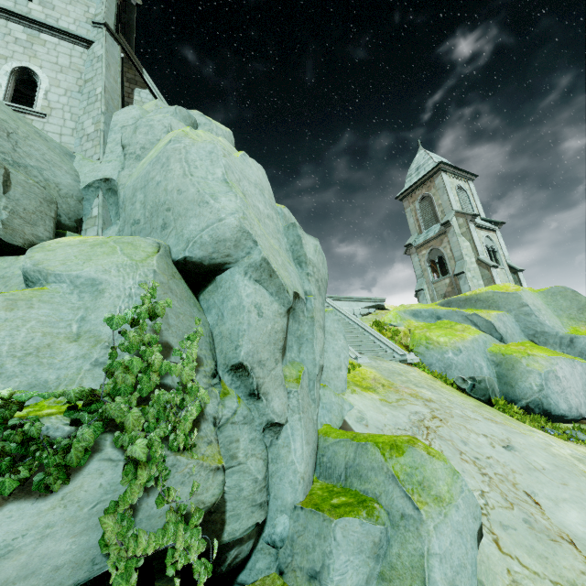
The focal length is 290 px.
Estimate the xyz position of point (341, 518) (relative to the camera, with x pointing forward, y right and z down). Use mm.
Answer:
(4297, 705, 3310)

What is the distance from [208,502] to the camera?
129 inches

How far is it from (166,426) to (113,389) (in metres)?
0.68

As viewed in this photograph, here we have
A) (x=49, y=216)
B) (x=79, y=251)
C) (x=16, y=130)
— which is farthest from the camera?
(x=16, y=130)

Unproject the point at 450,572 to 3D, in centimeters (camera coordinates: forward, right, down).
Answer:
(408, 220, 390)

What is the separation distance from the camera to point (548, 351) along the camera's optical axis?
13.9 meters

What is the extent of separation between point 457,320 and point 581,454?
936 cm

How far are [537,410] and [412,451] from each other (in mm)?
10575

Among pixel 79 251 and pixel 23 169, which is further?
pixel 23 169

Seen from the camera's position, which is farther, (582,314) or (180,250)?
(582,314)

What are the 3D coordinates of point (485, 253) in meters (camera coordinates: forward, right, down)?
(25.03, 16.47, -3.40)

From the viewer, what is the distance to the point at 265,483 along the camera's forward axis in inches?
182

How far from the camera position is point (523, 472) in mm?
6047

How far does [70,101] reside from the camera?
1077 cm

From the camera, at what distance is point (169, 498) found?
274cm

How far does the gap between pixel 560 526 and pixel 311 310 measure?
18.4ft

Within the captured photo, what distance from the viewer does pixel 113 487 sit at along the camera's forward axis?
2520 mm

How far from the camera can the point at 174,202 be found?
5129mm

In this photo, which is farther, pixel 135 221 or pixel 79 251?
pixel 135 221

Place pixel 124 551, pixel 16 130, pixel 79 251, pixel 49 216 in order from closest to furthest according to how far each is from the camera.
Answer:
pixel 124 551
pixel 79 251
pixel 49 216
pixel 16 130

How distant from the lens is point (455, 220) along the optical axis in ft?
85.9

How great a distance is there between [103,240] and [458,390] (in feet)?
38.7

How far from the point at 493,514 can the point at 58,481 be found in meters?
6.28
